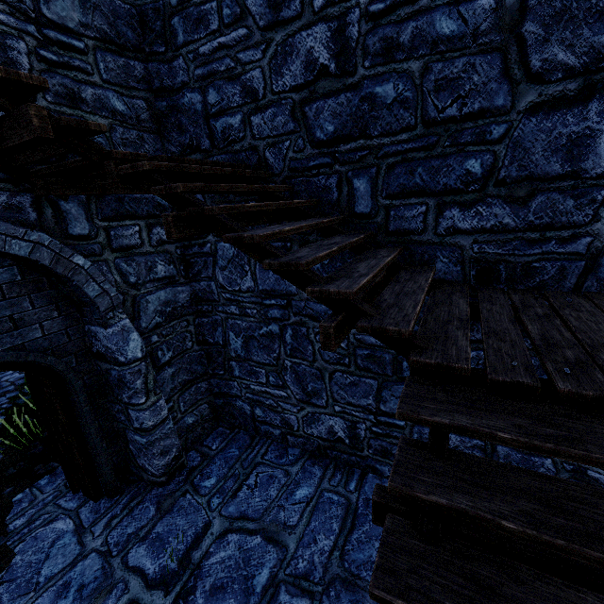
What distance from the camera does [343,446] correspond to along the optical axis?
16.3ft

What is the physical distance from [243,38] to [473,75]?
106 inches

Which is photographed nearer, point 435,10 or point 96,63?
point 435,10

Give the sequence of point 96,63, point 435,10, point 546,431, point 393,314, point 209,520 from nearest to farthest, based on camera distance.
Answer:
point 546,431 → point 393,314 → point 435,10 → point 96,63 → point 209,520

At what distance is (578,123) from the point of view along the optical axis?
2584mm

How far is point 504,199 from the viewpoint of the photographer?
2980mm

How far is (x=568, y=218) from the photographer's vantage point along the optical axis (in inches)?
110

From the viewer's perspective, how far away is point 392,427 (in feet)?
14.5

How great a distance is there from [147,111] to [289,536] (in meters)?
6.23

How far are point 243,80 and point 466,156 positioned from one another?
2834mm

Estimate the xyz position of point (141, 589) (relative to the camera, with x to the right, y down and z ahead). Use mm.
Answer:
(-1919, 3427, 3602)

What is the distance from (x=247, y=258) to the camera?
4.64m

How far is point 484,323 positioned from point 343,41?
10.5ft

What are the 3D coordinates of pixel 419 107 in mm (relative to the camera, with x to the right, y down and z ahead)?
(1191, -1975, 3061)

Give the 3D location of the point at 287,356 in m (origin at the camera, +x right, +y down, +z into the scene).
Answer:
(-0.24, 0.88, 4.89)

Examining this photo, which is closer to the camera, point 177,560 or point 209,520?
point 177,560

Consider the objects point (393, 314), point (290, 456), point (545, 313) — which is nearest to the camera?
point (393, 314)

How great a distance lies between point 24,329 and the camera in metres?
3.73

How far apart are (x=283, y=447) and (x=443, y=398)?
454 cm

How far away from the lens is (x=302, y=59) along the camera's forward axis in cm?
342

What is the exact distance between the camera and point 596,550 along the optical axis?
1093mm

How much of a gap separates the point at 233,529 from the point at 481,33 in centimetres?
628
